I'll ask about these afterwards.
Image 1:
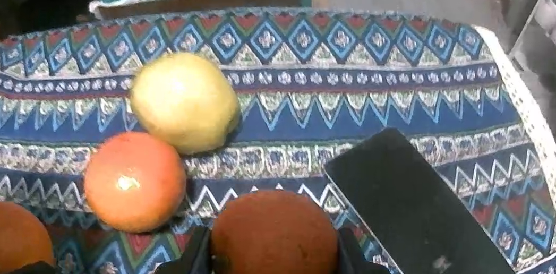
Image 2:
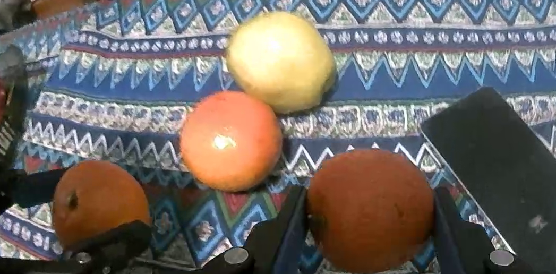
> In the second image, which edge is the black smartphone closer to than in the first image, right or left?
Right
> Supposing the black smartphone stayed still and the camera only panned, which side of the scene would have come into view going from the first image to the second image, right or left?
Left
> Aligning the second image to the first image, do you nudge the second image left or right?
Left
